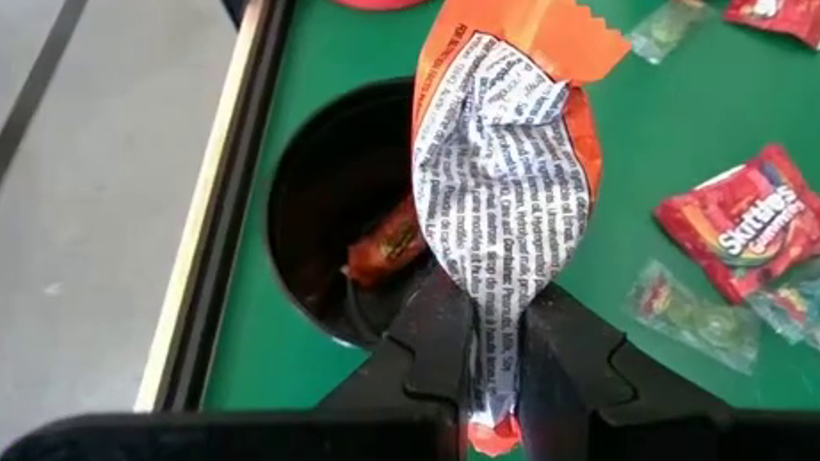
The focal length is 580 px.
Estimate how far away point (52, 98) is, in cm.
155.6
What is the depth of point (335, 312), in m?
0.329
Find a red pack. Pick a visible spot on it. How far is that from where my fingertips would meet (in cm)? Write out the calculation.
Where the fingertips would meet: pixel (490, 292), depth ~ 11.0 cm
Red pack: pixel (749, 223), depth ~ 36.5 cm
Forward = object depth - fingertip depth = 36.5 - 11.0 = 25.5 cm
Right of the fingertips ~ 18.9 cm
Down from the fingertips ~ 0.1 cm
Distance = sqrt(forward**2 + right**2 + down**2) = sqrt(25.5**2 + 18.9**2 + 0.1**2) = 31.7 cm
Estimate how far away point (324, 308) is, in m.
0.311
